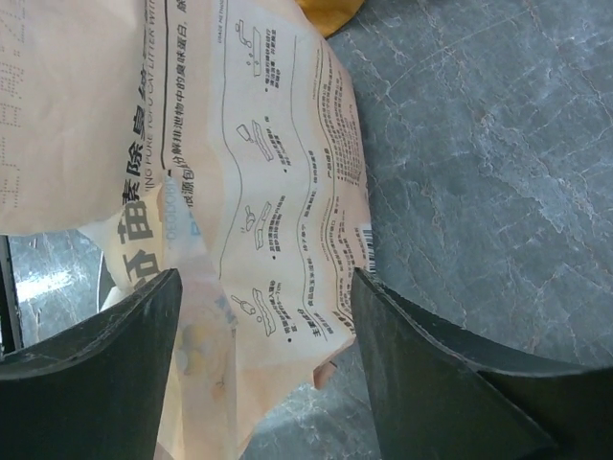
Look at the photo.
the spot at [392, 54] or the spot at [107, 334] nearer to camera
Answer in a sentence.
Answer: Of the two, the spot at [392, 54] and the spot at [107, 334], the one nearest the camera is the spot at [107, 334].
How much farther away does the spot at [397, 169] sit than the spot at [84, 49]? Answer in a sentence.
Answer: The difference in camera distance, the spot at [397, 169] minus the spot at [84, 49], is 0.206 metres.
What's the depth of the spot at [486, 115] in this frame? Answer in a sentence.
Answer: The depth at the spot at [486, 115] is 0.317 metres.
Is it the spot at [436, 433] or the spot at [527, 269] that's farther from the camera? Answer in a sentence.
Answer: In this photo, of the spot at [436, 433] and the spot at [527, 269], the more distant one is the spot at [527, 269].
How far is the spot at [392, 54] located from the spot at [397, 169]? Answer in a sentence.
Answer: The actual distance between the spot at [392, 54] and the spot at [397, 169] is close to 0.094 metres.
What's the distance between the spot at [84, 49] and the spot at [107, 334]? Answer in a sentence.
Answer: Measured point to point, the spot at [84, 49] and the spot at [107, 334] are 0.086 metres apart.
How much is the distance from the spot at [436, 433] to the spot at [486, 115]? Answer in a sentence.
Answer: A straight line from the spot at [436, 433] to the spot at [486, 115] would be 0.290 metres long.
